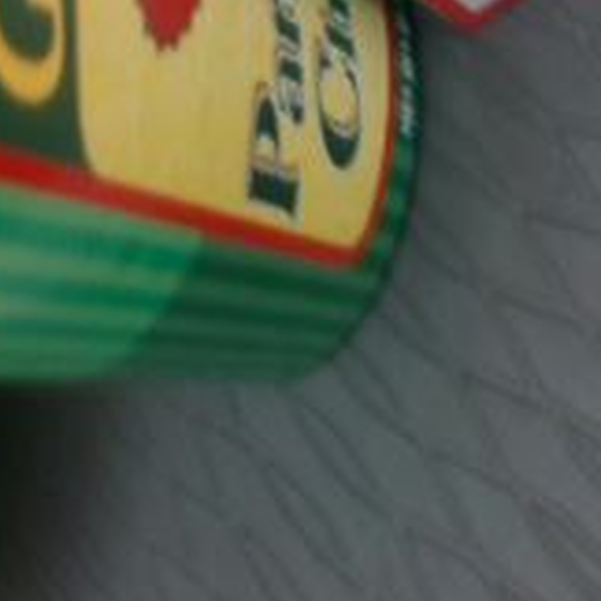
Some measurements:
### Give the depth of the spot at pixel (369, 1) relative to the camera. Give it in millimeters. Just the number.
136

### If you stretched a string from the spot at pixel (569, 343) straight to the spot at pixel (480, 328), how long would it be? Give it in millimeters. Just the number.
14

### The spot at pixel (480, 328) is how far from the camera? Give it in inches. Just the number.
6

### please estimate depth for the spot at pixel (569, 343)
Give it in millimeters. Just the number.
135

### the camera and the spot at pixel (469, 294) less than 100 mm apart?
No

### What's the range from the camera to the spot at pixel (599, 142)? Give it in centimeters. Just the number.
13

